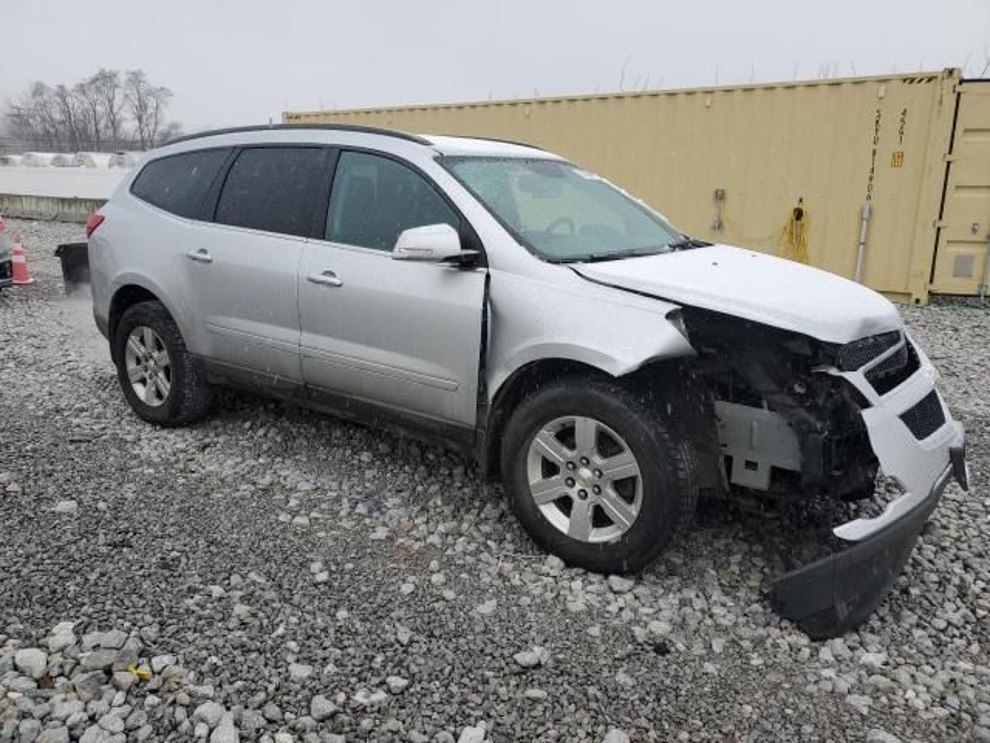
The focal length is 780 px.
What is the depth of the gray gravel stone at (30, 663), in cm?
253.9
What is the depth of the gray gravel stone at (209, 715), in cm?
235.5
